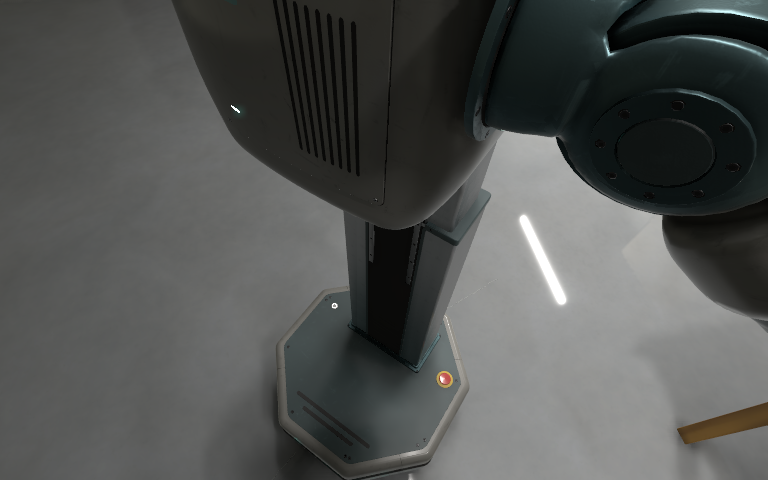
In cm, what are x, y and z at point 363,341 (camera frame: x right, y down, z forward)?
(-6.2, 30.7, 124.4)

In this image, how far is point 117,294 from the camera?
1.587m

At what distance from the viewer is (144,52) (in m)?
2.482

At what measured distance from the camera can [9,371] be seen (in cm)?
141.3

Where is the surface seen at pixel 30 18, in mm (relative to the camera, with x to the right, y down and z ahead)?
(-2279, -1428, 2649)

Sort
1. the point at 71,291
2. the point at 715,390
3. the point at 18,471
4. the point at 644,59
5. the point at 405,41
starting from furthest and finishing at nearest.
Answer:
the point at 71,291 → the point at 715,390 → the point at 18,471 → the point at 405,41 → the point at 644,59

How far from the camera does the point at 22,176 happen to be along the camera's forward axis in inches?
74.95

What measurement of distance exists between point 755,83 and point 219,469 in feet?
4.927

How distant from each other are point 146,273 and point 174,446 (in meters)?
0.684

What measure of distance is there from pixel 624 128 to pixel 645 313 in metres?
1.736

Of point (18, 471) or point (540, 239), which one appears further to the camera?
point (540, 239)

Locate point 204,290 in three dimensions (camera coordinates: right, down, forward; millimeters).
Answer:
(-703, 198, 1609)

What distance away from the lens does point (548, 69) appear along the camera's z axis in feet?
0.602

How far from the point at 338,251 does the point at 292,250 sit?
7.59 inches

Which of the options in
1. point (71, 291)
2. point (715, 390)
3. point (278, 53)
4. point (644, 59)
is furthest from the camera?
point (71, 291)

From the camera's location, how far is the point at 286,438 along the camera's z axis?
52.13 inches

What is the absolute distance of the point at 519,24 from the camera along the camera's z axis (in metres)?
0.181

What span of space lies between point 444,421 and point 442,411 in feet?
0.085

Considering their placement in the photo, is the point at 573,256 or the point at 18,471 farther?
the point at 573,256

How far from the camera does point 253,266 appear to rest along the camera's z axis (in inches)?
65.99

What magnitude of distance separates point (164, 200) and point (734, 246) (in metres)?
2.029

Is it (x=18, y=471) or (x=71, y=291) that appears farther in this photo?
(x=71, y=291)

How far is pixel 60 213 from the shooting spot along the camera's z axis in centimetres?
179.3
